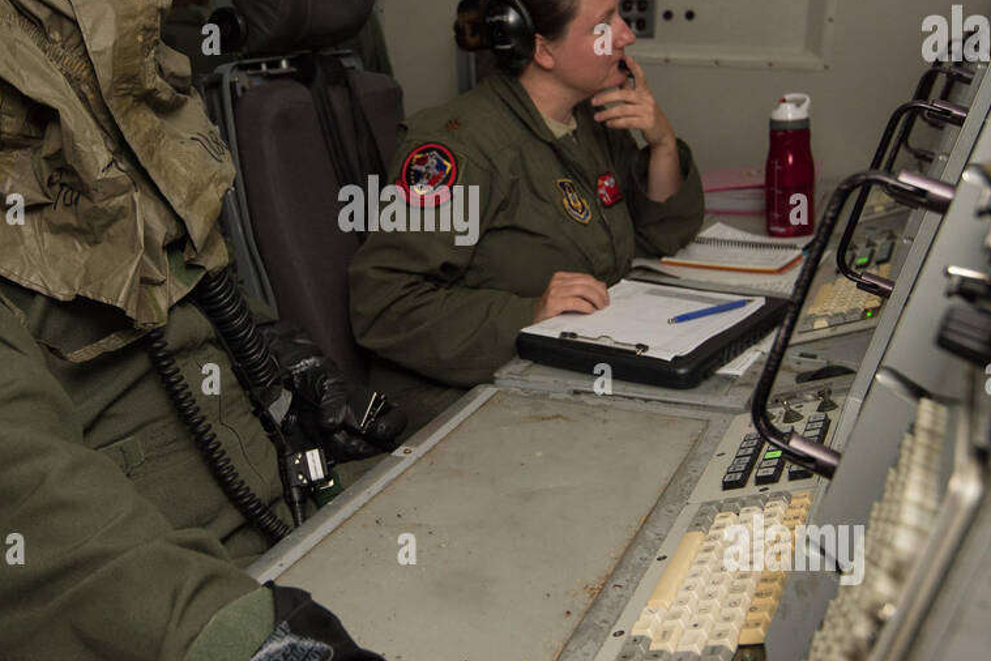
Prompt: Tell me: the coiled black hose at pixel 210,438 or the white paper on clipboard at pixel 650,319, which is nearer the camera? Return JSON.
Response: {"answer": "coiled black hose"}

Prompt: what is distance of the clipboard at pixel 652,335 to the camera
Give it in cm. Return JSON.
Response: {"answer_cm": 167.0}

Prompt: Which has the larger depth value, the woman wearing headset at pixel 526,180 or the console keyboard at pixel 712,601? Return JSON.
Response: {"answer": "woman wearing headset"}

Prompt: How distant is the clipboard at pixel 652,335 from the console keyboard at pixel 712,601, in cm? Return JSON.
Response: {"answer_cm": 61.4}

